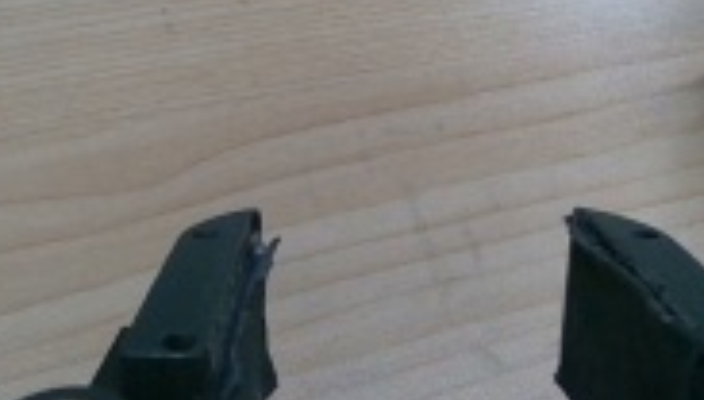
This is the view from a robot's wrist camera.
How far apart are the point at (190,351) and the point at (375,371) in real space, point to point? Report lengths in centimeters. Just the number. 7.8
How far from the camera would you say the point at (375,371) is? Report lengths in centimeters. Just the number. 14.6
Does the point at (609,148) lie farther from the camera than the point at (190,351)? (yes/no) Yes
